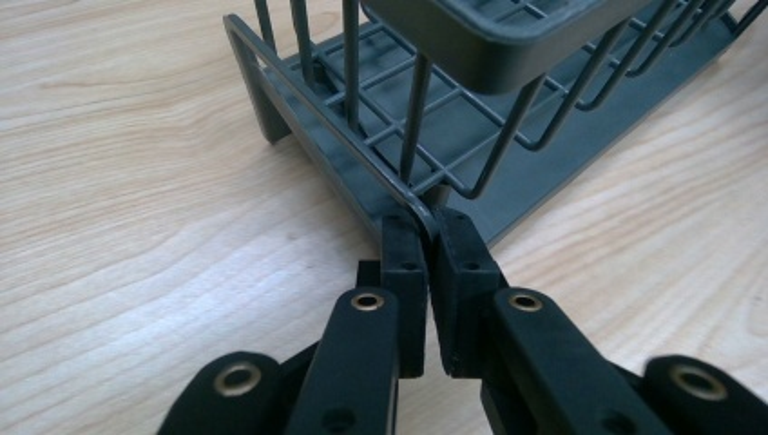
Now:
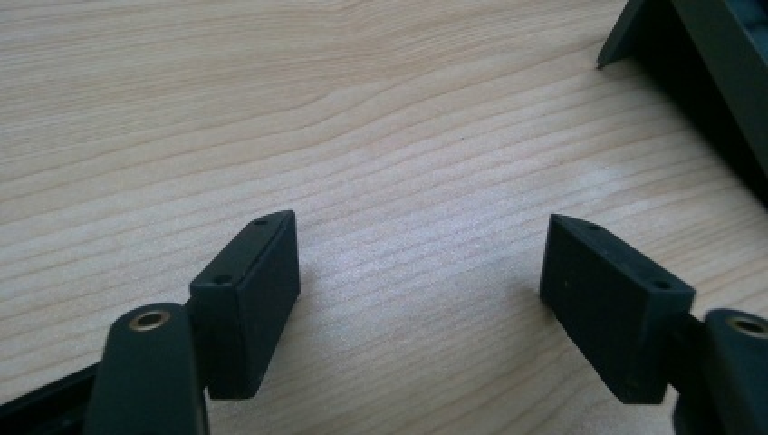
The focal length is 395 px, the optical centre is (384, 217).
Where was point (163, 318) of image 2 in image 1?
on the gripper
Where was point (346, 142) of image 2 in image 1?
[197, 286]
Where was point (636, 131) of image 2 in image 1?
hidden
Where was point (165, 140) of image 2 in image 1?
[0, 311]
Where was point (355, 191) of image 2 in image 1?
[207, 342]
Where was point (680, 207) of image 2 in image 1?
hidden
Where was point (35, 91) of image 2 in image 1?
out of view
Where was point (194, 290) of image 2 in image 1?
on the gripper
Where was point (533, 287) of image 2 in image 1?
hidden
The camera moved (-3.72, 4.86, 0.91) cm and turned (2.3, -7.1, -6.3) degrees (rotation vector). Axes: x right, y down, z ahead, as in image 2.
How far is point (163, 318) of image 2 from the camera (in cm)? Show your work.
In image 1: it moves with the camera, so can't triangulate
Depth by eye: about 6.2 cm
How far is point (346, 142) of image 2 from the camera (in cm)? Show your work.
In image 1: (197, 286)
Lens distortion: small
Corrected for the turn = (197, 286) rotated by (-2.3, 7.1, 6.3) degrees = (246, 281)
Disparity in y = 281 - 142 = 139 px
Pixels from centre = 281 - 217 = 64 px
Depth = (focal length * move down - pixels from centre * move ahead) / disparity = (395 * 4.86 - 64 * 0.91) / 139 = (1919.7 - 58.24) / 139 = 1861.46 / 139 = 13.4 cm
